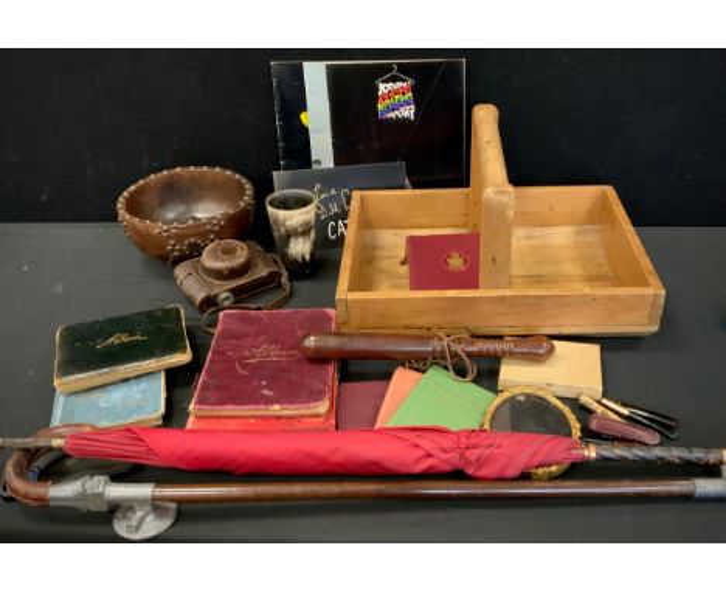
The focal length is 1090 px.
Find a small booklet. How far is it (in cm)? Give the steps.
Pixel: (120, 348)
Opposite edges: (56, 365), (185, 331)
Span in the image = sqrt((185 - 56)^2 + (365 - 331)^2) = 133 px
Actual span ≈ 17.1 cm
Distance from the camera = focal length * actual span / span in the image = 1090 * 17.1 / 133 = 140.1 cm
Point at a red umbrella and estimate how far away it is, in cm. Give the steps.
Pixel: (328, 450)
Opposite edges: (62, 446), (584, 455)
Span in the image = sqrt((584 - 62)^2 + (455 - 446)^2) = 522 px
Actual span ≈ 60.5 cm
Distance from the camera = focal length * actual span / span in the image = 1090 * 60.5 / 522 = 126.3 cm
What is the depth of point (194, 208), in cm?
169.6
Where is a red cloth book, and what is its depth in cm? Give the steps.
Pixel: (266, 367)
Opposite edges: (196, 390), (335, 329)
Span in the image = sqrt((335 - 196)^2 + (390 - 329)^2) = 152 px
Actual span ≈ 19.2 cm
Distance from the camera = focal length * actual span / span in the image = 1090 * 19.2 / 152 = 137.7 cm
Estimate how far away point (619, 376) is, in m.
1.411
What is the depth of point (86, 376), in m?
1.366
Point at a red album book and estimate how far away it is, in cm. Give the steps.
Pixel: (266, 423)
Opposite edges: (186, 424), (334, 419)
Span in the image = sqrt((334 - 186)^2 + (424 - 419)^2) = 148 px
Actual span ≈ 17.9 cm
Distance from the camera = focal length * actual span / span in the image = 1090 * 17.9 / 148 = 131.8 cm
